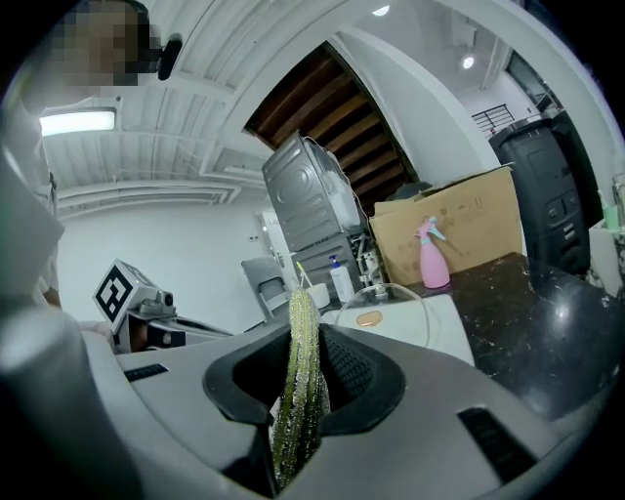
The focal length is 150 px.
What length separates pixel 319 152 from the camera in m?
1.05

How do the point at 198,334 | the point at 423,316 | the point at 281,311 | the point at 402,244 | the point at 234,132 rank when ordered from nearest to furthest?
1. the point at 198,334
2. the point at 423,316
3. the point at 402,244
4. the point at 234,132
5. the point at 281,311

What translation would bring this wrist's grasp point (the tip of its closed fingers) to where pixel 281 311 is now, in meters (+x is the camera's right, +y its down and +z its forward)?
(-0.470, 0.932, 2.125)

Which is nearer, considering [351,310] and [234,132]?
[351,310]

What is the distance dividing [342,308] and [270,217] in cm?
279.1

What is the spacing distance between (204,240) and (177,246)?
1.339 ft

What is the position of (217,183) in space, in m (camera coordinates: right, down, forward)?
(-1.400, -0.987, 1.863)

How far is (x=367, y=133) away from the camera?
1488mm

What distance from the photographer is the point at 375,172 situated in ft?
6.47

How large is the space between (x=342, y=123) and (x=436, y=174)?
117.8 centimetres

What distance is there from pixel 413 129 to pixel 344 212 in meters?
1.14

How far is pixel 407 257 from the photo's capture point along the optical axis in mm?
474

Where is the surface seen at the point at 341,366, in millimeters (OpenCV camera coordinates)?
(17, 67, 71)

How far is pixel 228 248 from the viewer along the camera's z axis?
2163 mm

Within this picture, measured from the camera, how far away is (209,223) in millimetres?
2059

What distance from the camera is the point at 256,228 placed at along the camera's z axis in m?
2.71

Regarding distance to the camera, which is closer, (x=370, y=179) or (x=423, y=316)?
(x=423, y=316)

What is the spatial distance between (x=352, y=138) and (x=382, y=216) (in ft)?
5.39

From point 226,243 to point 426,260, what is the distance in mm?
2478

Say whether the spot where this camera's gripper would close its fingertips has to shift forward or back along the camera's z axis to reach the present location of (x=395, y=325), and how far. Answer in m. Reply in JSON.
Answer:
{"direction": "forward", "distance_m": 0.243}

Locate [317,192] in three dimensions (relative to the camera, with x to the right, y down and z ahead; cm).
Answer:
(4.2, -37.7, 94.1)

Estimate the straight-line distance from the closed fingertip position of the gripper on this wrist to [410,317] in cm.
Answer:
39.6

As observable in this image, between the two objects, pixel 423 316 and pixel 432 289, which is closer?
pixel 423 316

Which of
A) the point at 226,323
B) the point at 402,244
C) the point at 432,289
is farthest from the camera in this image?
the point at 226,323

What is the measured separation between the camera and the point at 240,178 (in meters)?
1.97

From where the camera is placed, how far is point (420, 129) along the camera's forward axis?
2.731ft

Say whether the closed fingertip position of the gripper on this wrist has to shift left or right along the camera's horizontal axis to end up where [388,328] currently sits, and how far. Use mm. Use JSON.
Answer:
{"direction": "right", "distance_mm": 217}
